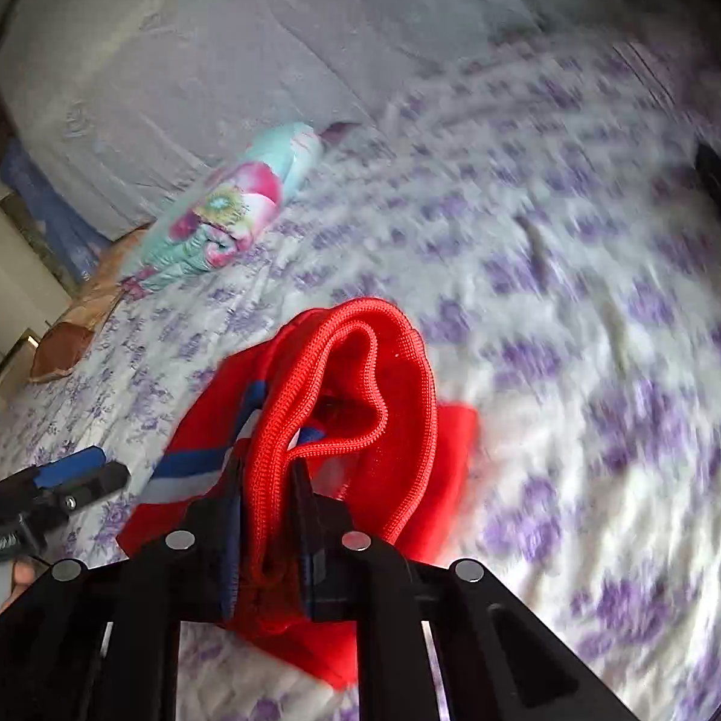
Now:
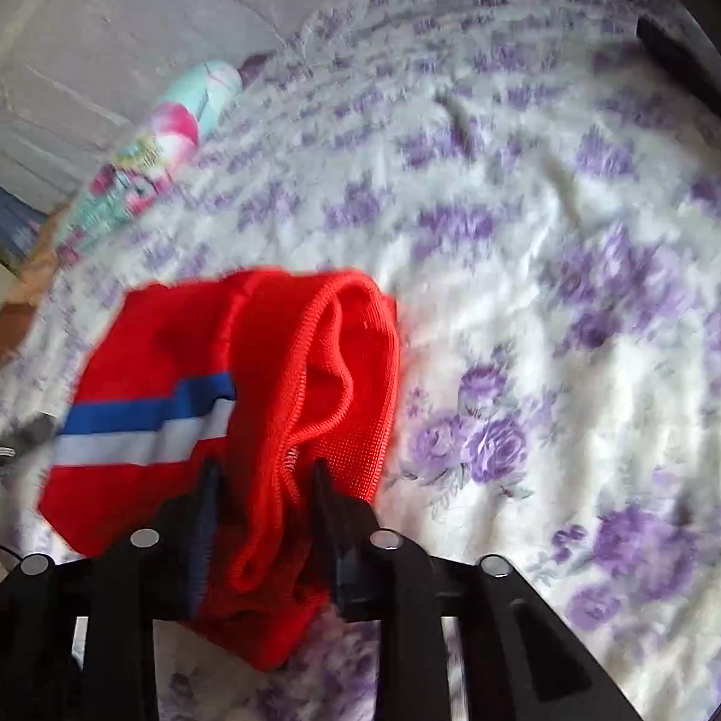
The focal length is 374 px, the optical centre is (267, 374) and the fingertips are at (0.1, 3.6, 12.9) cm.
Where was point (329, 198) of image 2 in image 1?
[425, 311]
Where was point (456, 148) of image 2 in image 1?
[533, 280]
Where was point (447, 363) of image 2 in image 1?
[517, 476]
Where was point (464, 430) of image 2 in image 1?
[524, 526]
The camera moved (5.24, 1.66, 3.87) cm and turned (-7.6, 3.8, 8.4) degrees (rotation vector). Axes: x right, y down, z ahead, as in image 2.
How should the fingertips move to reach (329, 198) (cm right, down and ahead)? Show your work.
Same point in image 1: (425, 311)
Lens distortion: too large to triangulate
Depth ≈ 23.5 cm
Right of the camera ≈ 4.3 cm
Down from the camera ≈ -12.1 cm
From the fingertips = (right, down, depth) − fingertips = (4.3, -12.1, 23.5) − (0.1, 3.6, 12.9) = (4.2, -15.7, 10.6) cm
If I closed now, would that point be between the fingertips? no
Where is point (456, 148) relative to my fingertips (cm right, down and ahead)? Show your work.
Same point in image 1: (533, 280)
Lens distortion: too large to triangulate
Depth ≈ 18.2 cm
Right of the camera ≈ 11.9 cm
Down from the camera ≈ -14.3 cm
From the fingertips = (right, down, depth) − fingertips = (11.9, -14.3, 18.2) − (0.1, 3.6, 12.9) = (11.8, -17.9, 5.3) cm
If I closed now, would that point be between the fingertips? no
